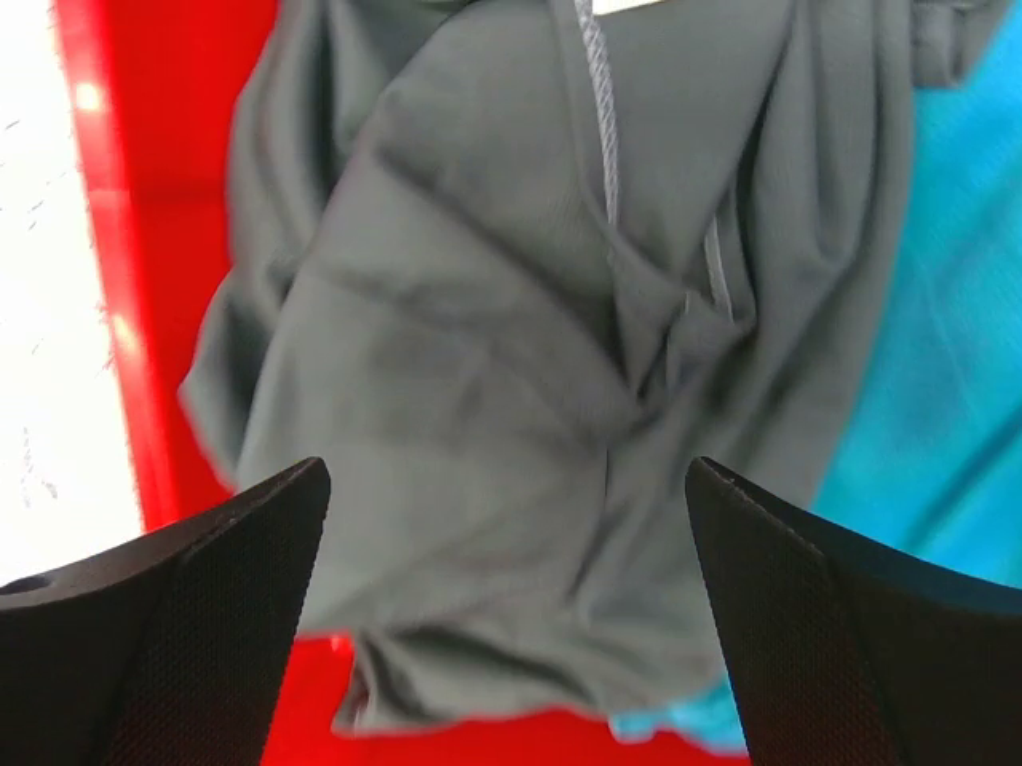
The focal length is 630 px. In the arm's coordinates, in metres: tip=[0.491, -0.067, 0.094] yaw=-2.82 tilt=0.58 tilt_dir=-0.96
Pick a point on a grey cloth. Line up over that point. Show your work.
Grey cloth: pixel (562, 254)
Going straight down, the gripper lands at: (524, 429)
Gap right in the picture ≈ 0.009 m
Gap up in the picture ≈ 0.046 m
Picture right, in the arm's axes = (cos(yaw), sin(yaw)) = (cos(-2.82), sin(-2.82)) = (-0.949, -0.316)
Picture up, in the arm's axes = (-sin(yaw), cos(yaw)) = (0.316, -0.949)
Move = gap right · picture right + gap up · picture up = 0.009 · (-0.949, -0.316) + 0.046 · (0.316, -0.949) = (0.006, -0.046) m
Target = tip + move = (0.491, -0.067) + (0.006, -0.046) = (0.497, -0.113) m
Length of the move = √(0.006² + (-0.046)²) = 0.046 m
Lined up before the move (within 0.02 m)? 0.046 ≥ 0.02, so no
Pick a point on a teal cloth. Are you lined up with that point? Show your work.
Teal cloth: pixel (923, 477)
Going straight down, the gripper lands at: (524, 429)
Gap right in the picture ≈ 0.115 m
Gap up in the picture ≈ -0.016 m
Picture right, in the arm's axes = (cos(yaw), sin(yaw)) = (cos(-2.82), sin(-2.82)) = (-0.949, -0.316)
Picture up, in the arm's axes = (-sin(yaw), cos(yaw)) = (0.316, -0.949)
Move = gap right · picture right + gap up · picture up = 0.115 · (-0.949, -0.316) + (-0.016) · (0.316, -0.949) = (-0.114, -0.021) m
Target = tip + move = (0.491, -0.067) + (-0.114, -0.021) = (0.377, -0.088) m
Length of the move = √((-0.114)² + (-0.021)²) = 0.116 m
Lined up (within 0.02 m)? 0.116 ≥ 0.02, so no
